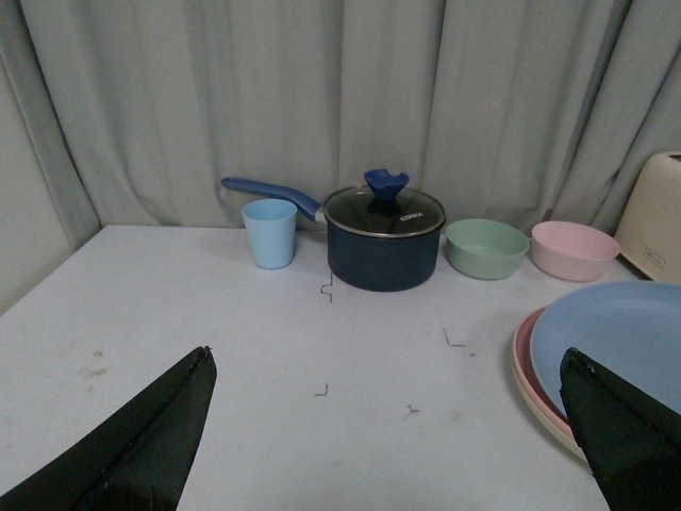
### Is the separation between the spot at pixel <311, 300> and the camera under 10 in? Yes or no?
No.

### What's the depth to the spot at pixel <424, 300> (inches)? Leave out the unit.
22

### Can you tell how far the spot at pixel <225, 72> is from the camera (inches)? Leave out the unit.
22

### Estimate how far from the lens the spot at pixel <251, 250> is. I need it in inches. Leave out the unit.
26

